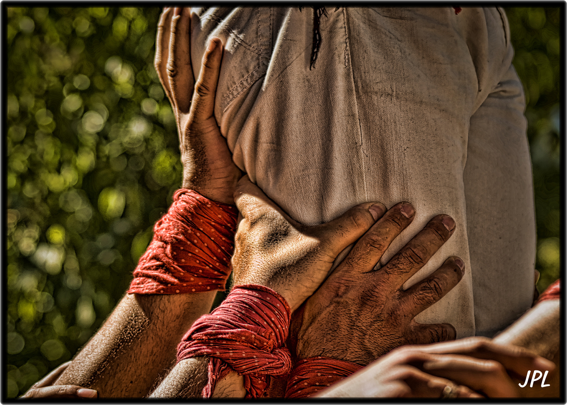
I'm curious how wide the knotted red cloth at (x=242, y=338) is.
90 mm
